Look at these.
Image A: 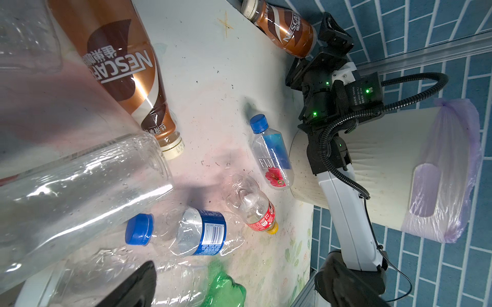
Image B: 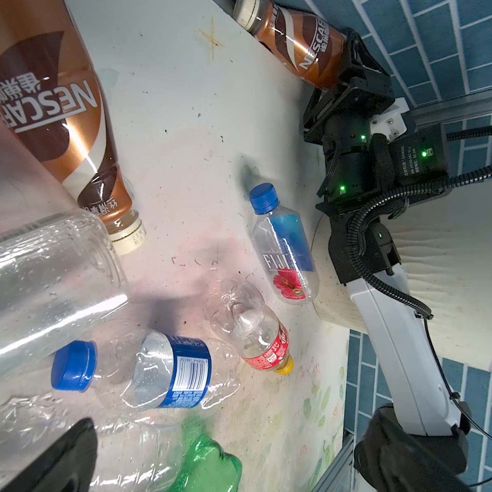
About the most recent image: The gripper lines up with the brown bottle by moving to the left.
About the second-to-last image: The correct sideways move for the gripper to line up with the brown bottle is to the left.
